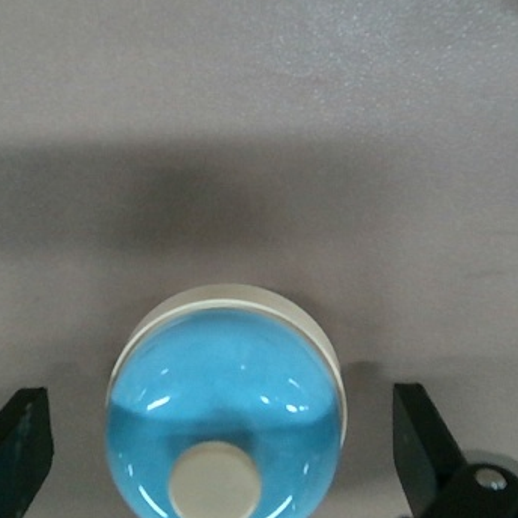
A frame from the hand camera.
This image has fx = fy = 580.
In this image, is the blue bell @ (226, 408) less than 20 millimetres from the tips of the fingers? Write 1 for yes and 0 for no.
0
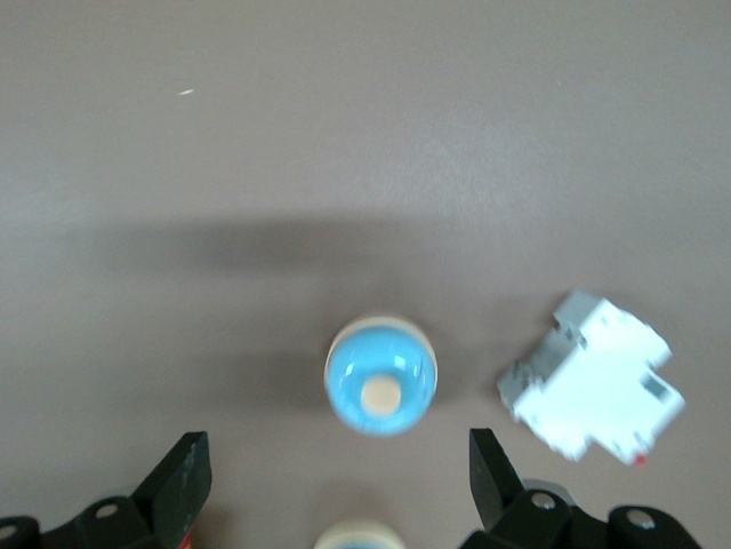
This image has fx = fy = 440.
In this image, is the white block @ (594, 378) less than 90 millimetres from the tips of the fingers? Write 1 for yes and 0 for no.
0
